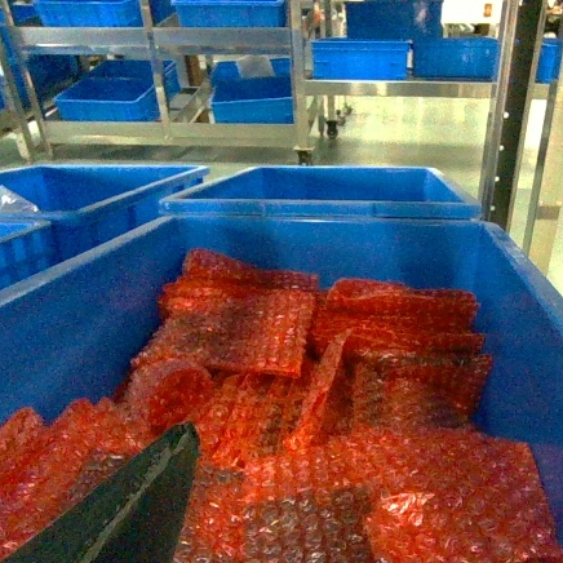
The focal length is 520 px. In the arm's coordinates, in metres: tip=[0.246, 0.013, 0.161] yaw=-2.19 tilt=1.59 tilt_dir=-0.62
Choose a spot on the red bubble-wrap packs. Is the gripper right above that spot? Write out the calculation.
Red bubble-wrap packs: pixel (320, 428)
Spot straight below the gripper: below the picture
Offset right in the picture ~ -0.032 m
Offset up in the picture ~ 0.180 m
Picture right, in the arm's axes = (cos(yaw), sin(yaw)) = (cos(-2.19), sin(-2.19)) = (-0.580, -0.814)
Picture up, in the arm's axes = (-sin(yaw), cos(yaw)) = (0.814, -0.580)
Move = offset right * picture right + offset up * picture up = -0.032 * (-0.580, -0.814) + 0.180 * (0.814, -0.580) = (0.165, -0.078) m
Goal = tip + move = (0.246, 0.013) + (0.165, -0.078) = (0.411, -0.065) m
Distance to move = sqrt(0.165**2 + (-0.078)**2) = 0.183 m
Lined up (within 0.02 m)? 0.183 >= 0.02, so no
